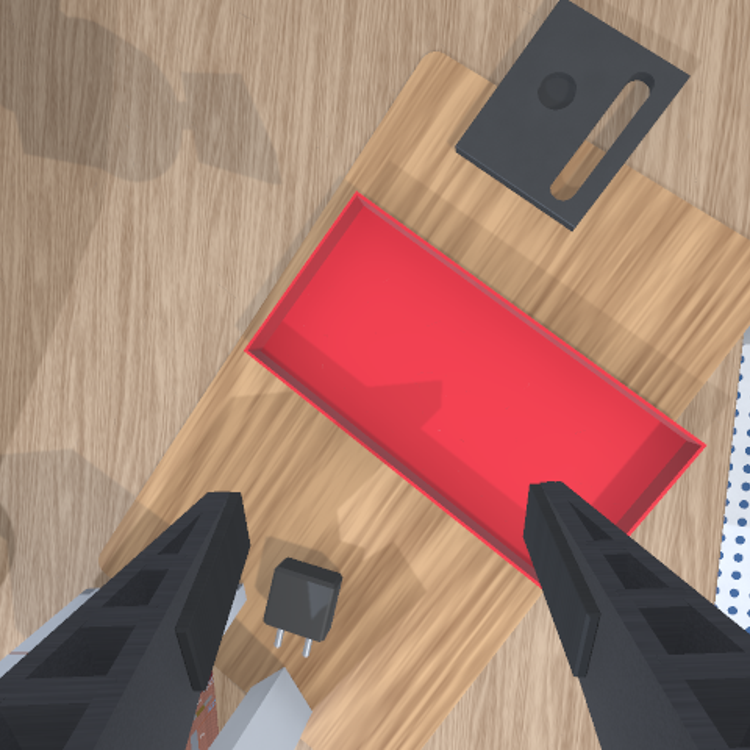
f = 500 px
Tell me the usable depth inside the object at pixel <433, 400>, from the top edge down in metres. 0.019 m
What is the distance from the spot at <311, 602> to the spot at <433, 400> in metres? 0.142 m
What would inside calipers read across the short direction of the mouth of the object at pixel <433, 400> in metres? 0.113 m
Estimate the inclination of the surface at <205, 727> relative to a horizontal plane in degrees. 90°
